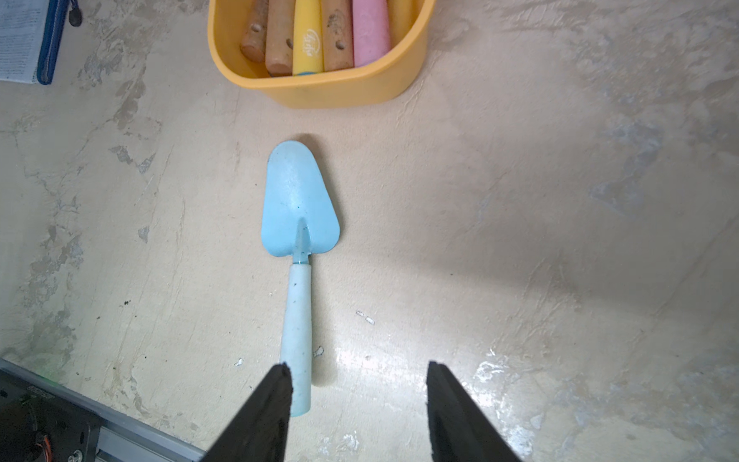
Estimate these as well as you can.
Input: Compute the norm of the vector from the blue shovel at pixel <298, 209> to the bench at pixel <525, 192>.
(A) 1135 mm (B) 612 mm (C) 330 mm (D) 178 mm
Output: D
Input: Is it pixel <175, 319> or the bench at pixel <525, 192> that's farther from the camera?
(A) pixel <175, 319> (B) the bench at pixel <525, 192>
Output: A
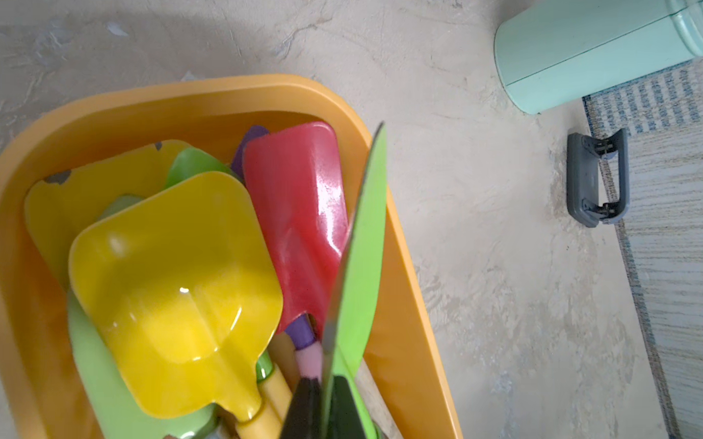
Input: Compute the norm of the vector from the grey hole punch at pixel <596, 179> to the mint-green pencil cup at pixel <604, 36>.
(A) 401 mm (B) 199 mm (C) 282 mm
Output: B
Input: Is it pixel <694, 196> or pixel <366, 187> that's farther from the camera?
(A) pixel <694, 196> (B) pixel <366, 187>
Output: A
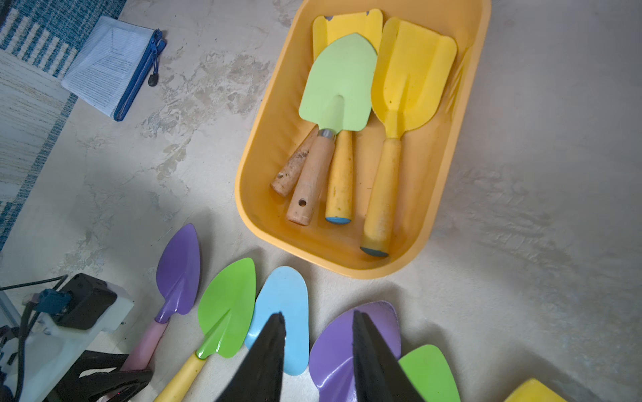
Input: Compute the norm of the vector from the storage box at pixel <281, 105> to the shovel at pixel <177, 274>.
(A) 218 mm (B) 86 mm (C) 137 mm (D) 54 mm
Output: A
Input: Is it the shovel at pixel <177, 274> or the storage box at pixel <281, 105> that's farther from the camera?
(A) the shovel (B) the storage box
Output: A
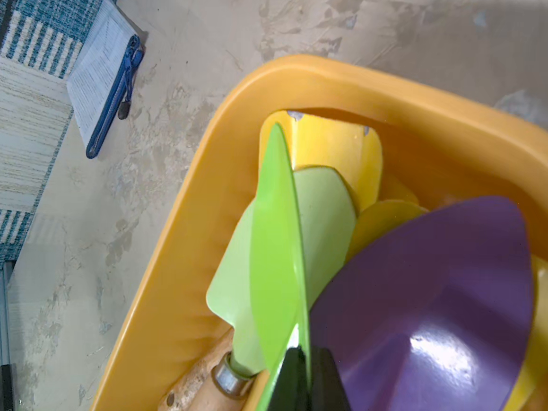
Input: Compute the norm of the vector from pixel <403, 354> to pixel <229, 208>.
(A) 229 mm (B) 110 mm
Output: B
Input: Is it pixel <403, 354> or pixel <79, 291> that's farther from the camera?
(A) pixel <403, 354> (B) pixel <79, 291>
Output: B
